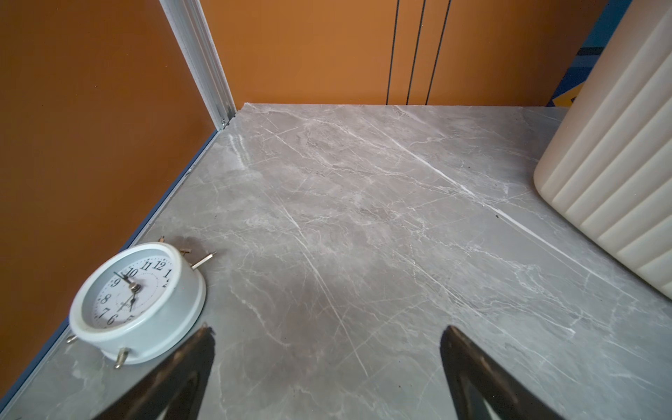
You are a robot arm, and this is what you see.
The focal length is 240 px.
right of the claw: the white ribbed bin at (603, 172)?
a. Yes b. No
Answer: a.
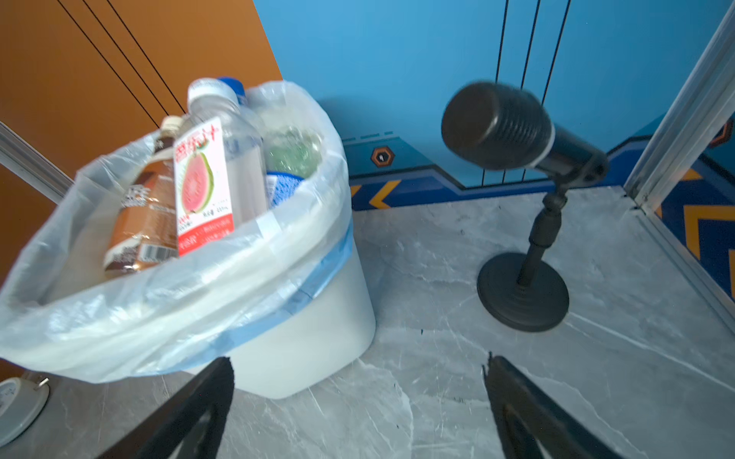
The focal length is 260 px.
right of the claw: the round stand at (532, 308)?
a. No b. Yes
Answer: b.
